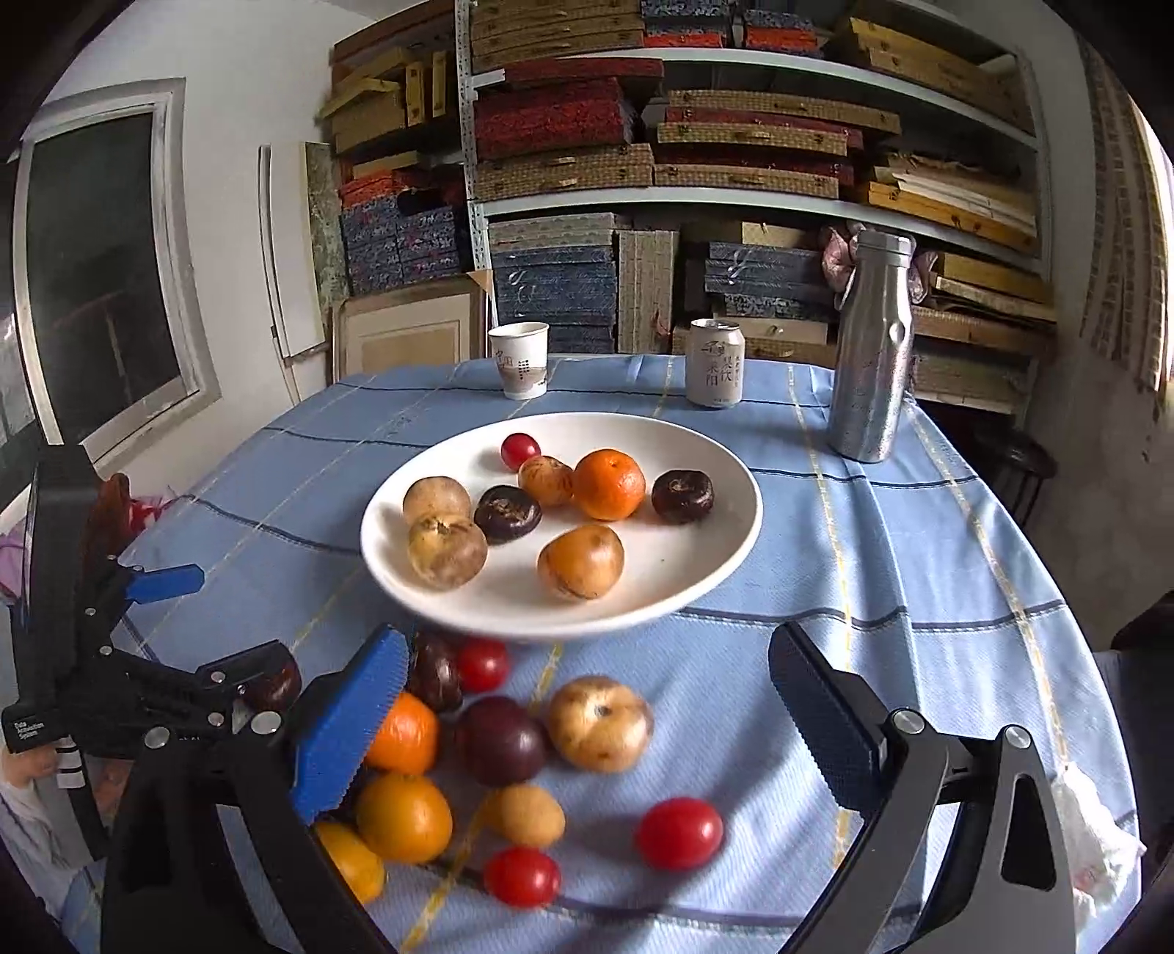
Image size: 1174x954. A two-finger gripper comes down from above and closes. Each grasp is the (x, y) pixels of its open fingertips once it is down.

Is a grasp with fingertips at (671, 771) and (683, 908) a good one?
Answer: Yes

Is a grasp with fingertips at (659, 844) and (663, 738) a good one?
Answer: No

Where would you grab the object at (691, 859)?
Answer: [[615, 811], [740, 861]]

